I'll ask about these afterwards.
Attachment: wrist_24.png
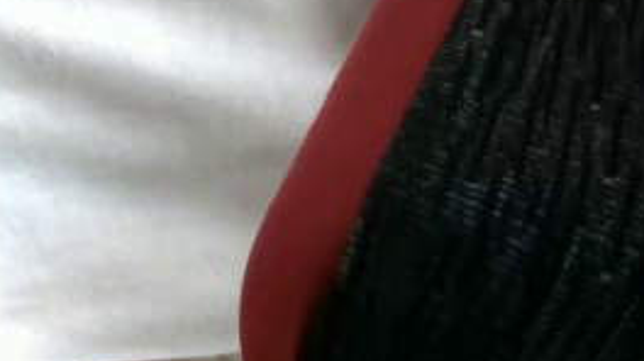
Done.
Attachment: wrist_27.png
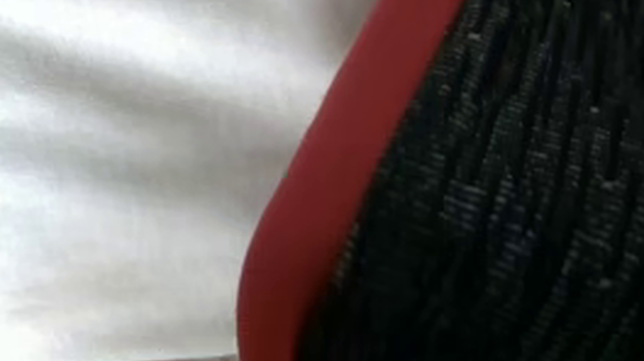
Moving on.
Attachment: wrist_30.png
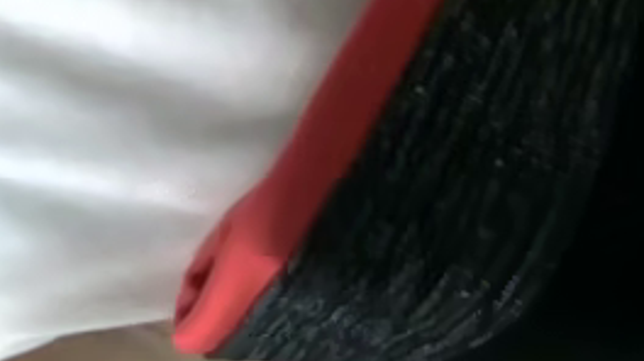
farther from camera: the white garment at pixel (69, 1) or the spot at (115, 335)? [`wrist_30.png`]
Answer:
spot at (115, 335)
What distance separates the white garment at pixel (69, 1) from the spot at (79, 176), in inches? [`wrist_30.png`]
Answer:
1.3
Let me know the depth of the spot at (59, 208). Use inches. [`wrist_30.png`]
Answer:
5.9
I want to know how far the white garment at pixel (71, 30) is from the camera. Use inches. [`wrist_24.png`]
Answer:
5.2
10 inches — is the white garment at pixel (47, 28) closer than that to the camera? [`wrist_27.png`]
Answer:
Yep
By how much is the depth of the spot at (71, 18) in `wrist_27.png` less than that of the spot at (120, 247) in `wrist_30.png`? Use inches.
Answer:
0.8
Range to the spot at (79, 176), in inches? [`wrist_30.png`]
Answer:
5.9
